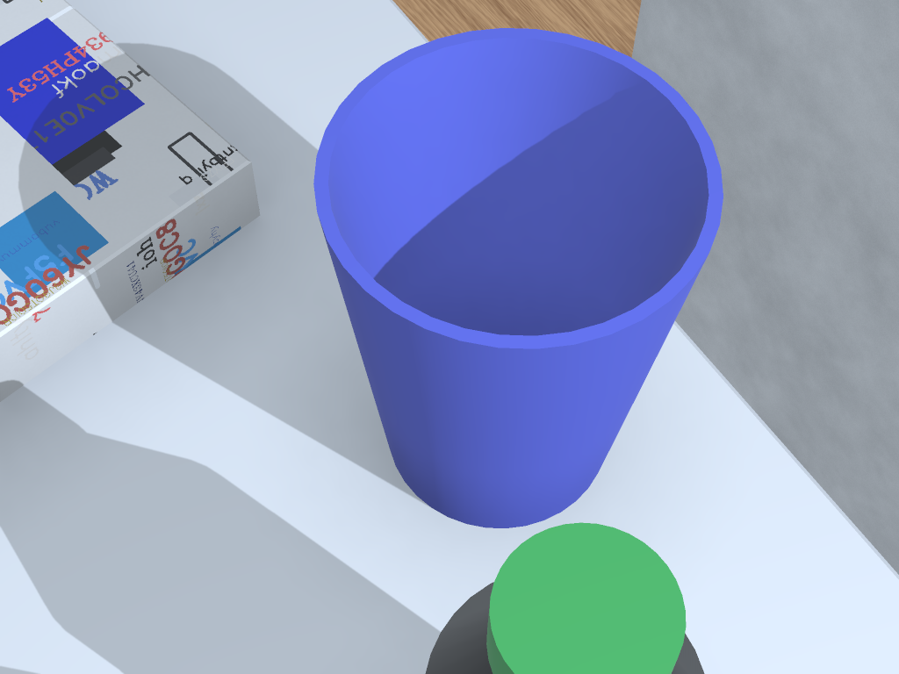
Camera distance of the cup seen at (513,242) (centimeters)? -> About 36.9 centimetres.
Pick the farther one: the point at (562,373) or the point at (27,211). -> The point at (27,211).
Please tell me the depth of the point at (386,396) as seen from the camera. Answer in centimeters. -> About 32.8 centimetres.
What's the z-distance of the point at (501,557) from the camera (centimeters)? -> About 36.7 centimetres.
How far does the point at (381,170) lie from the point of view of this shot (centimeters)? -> About 32.8 centimetres.
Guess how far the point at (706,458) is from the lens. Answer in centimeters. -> About 38.3 centimetres.
